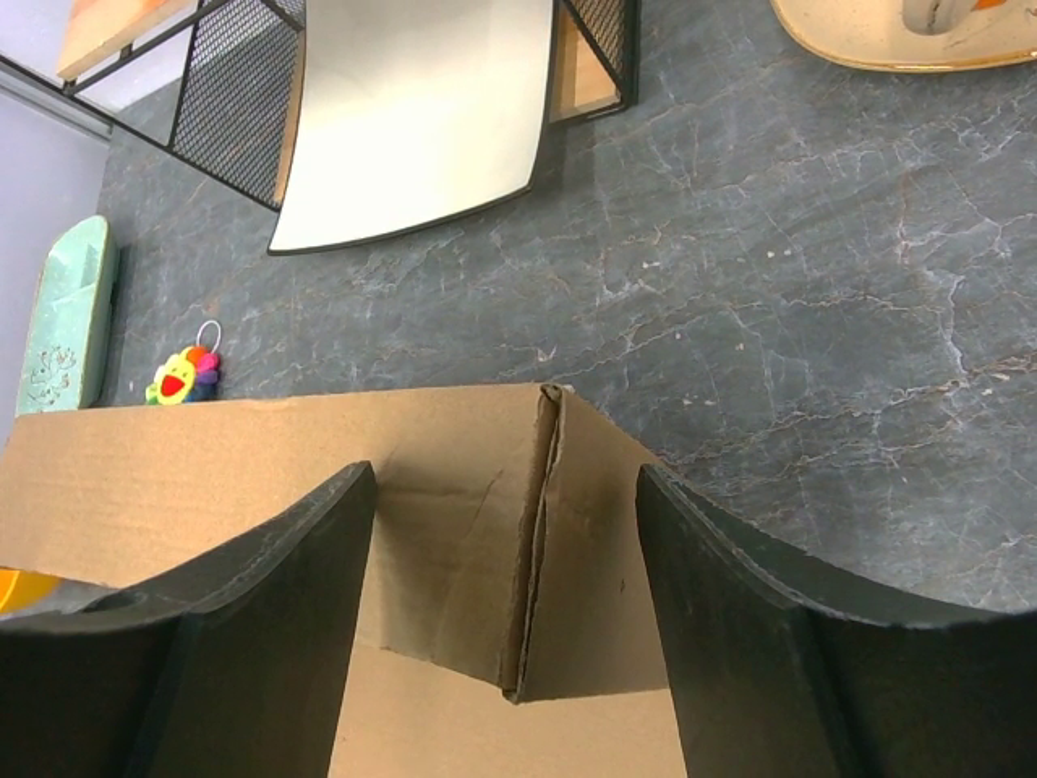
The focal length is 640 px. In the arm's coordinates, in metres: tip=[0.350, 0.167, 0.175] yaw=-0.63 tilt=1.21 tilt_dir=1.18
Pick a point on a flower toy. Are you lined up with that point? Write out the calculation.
Flower toy: at (188, 376)
Spot straight below the gripper: (507, 479)
Gap right in the picture ≈ -0.388 m
Gap up in the picture ≈ 0.128 m
Picture right, in the arm's axes = (cos(yaw), sin(yaw)) = (cos(-0.63), sin(-0.63)) = (0.808, -0.589)
Picture up, in the arm's axes = (-sin(yaw), cos(yaw)) = (0.589, 0.808)
Move = gap right × picture right + gap up × picture up = -0.388 × (0.808, -0.589) + 0.128 × (0.589, 0.808) = (-0.238, 0.332) m
Goal = tip + move = (0.350, 0.167) + (-0.238, 0.332) = (0.112, 0.499) m
Distance to move = √((-0.238)² + 0.332²) = 0.408 m
Lined up (within 0.02 m)? 0.408 ≥ 0.02, so no
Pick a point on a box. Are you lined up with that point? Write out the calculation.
Box: at (506, 582)
Spot straight below the gripper: (507, 479)
Gap right in the picture ≈ 0.011 m
Gap up in the picture ≈ -0.023 m
Picture right, in the arm's axes = (cos(yaw), sin(yaw)) = (cos(-0.63), sin(-0.63)) = (0.808, -0.589)
Picture up, in the arm's axes = (-sin(yaw), cos(yaw)) = (0.589, 0.808)
Move = gap right × picture right + gap up × picture up = 0.011 × (0.808, -0.589) + (-0.023) × (0.589, 0.808) = (-0.005, -0.025) m
Goal = tip + move = (0.350, 0.167) + (-0.005, -0.025) = (0.345, 0.142) m
Distance to move = √((-0.005)² + (-0.025)²) = 0.025 m
Lined up (within 0.02 m)? 0.025 ≥ 0.02, so no
